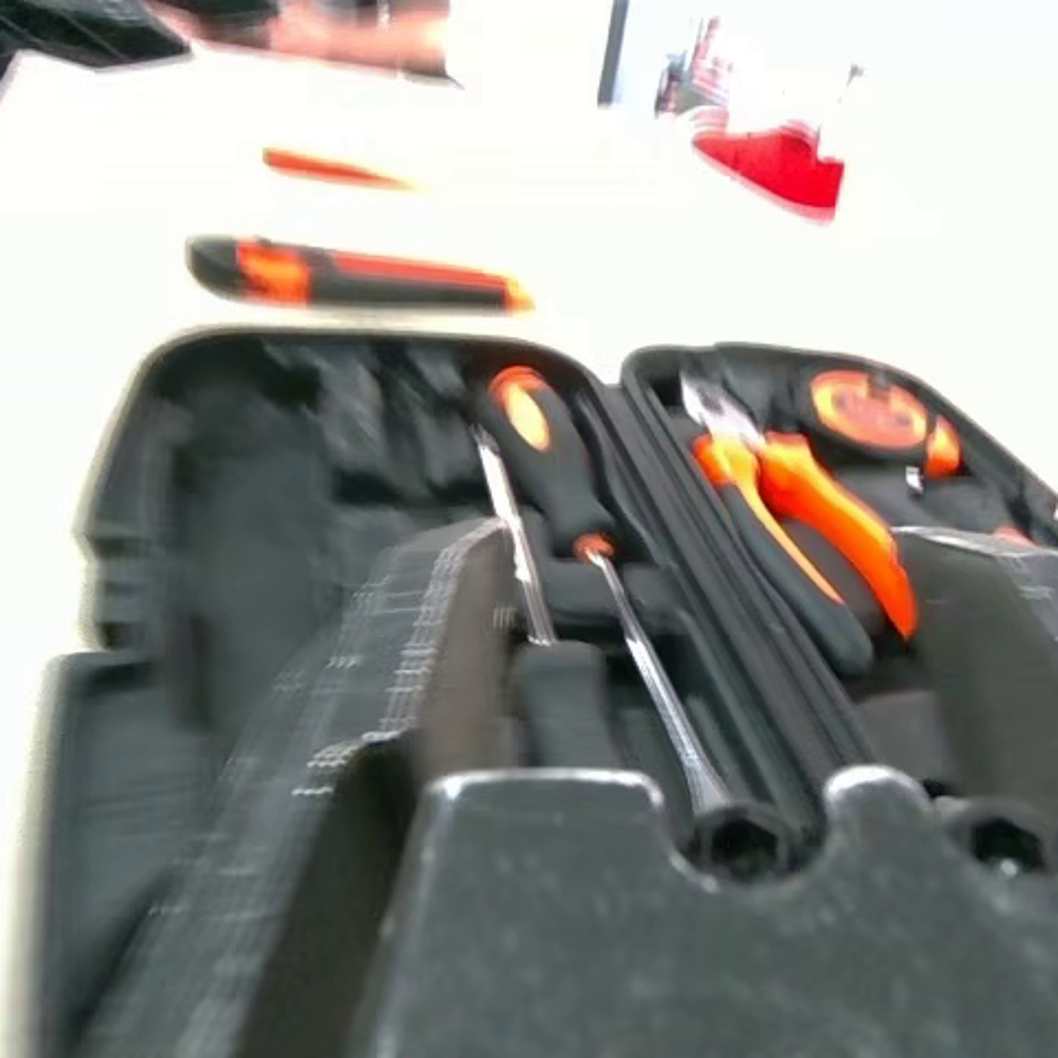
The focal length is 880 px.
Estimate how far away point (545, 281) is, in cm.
46.1
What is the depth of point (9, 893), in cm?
15.5
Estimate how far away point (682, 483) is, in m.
0.261
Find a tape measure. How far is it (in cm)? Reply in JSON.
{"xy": [871, 417], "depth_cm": 32.2}
